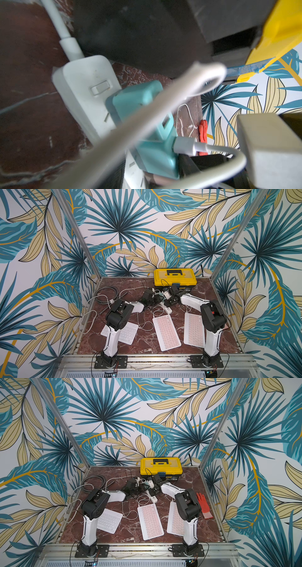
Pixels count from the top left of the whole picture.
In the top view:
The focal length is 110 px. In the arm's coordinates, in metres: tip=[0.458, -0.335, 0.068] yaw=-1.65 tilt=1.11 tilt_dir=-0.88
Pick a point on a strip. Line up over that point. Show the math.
Strip: pixel (88, 88)
Where the gripper would land: (150, 154)
Offset right in the picture ~ -0.047 m
Offset up in the picture ~ 0.051 m
Picture right, in the arm's axes = (cos(yaw), sin(yaw)) = (cos(-1.65), sin(-1.65)) = (-0.079, -0.997)
Picture up, in the arm's axes = (-sin(yaw), cos(yaw)) = (0.997, -0.079)
Move = offset right * picture right + offset up * picture up = -0.047 * (-0.079, -0.997) + 0.051 * (0.997, -0.079) = (0.055, 0.043) m
Goal = tip + move = (0.458, -0.335) + (0.055, 0.043) = (0.513, -0.292) m
Distance to move = sqrt(0.055**2 + 0.043**2) = 0.070 m
Lined up to begin with (within 0.02 m)? 0.070 >= 0.02, so no
